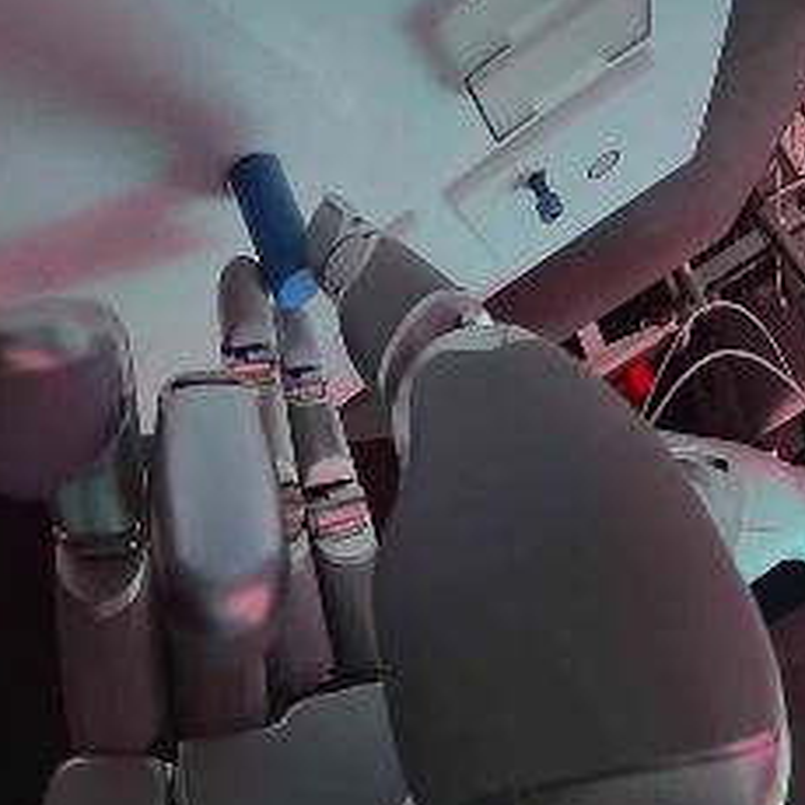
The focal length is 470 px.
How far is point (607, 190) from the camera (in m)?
0.292
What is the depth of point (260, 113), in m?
0.130
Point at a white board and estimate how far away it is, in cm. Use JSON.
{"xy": [47, 92], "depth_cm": 8.5}
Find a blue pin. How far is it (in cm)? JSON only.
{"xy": [271, 229], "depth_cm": 12.6}
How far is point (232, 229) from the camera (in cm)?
16.7
